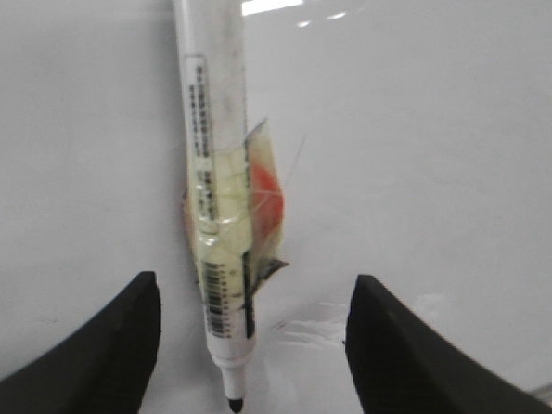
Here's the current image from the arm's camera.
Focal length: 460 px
### Report the horizontal and vertical correction that brings the gripper in line with the marker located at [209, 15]. Reply in plain English.
Translate 10 mm left and 69 mm up.

### What's the approach-axis offset to the marker from the fingertips? Reply in plain English.
13 mm forward.

